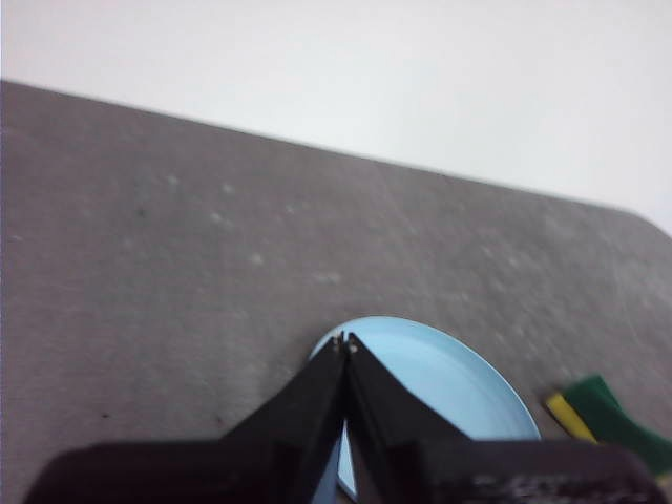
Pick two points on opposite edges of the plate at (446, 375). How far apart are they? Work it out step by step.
Real size ≈ 18.1 cm
Edge pixels: (339, 325), (534, 424)
Size in pixels = sqrt((534 - 339)^2 + (424 - 325)^2) = 219 px
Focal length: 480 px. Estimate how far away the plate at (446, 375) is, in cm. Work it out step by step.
Depth = focal length * real size / size in pixels = 480 * 18.1 / 219 = 39.7 cm
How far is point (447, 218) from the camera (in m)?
0.743
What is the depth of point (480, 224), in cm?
77.0
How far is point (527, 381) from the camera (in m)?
0.487
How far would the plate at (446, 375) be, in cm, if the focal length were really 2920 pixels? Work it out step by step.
Depth = focal length * real size / size in pixels = 2920 * 18.1 / 219 = 241.3 cm
